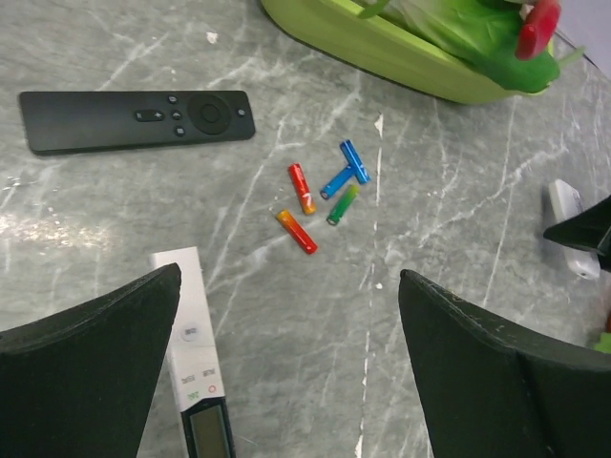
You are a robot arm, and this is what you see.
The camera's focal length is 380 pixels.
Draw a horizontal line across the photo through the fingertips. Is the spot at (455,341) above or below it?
below
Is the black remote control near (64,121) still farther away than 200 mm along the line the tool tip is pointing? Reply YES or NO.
NO
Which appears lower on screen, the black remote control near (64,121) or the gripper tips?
the gripper tips
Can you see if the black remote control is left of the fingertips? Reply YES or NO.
YES
